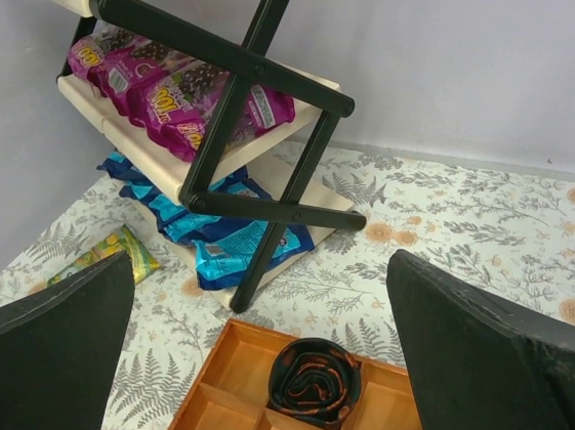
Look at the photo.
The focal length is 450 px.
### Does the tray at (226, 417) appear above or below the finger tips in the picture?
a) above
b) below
b) below

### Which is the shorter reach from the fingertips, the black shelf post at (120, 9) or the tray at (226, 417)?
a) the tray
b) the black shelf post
b) the black shelf post

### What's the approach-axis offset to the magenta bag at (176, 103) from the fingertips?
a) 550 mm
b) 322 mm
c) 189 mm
b) 322 mm

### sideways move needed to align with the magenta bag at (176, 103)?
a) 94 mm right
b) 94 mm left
b) 94 mm left

